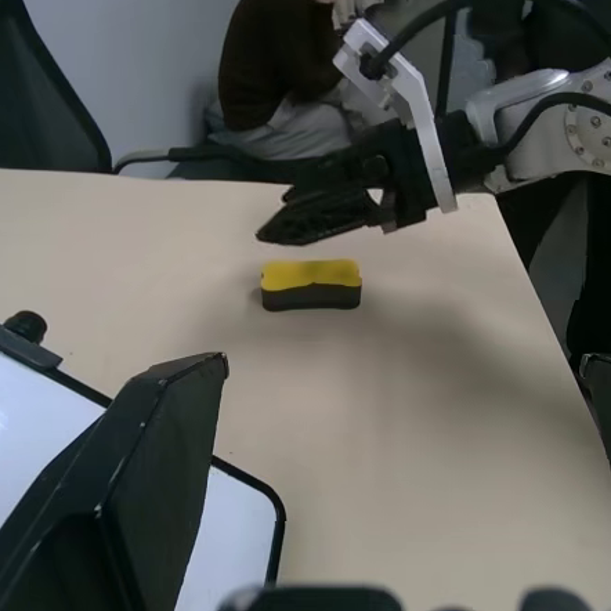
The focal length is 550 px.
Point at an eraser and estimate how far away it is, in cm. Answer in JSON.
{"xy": [311, 284], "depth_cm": 41.1}
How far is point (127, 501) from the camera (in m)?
0.063
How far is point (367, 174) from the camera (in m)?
0.331
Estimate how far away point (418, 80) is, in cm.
30.1
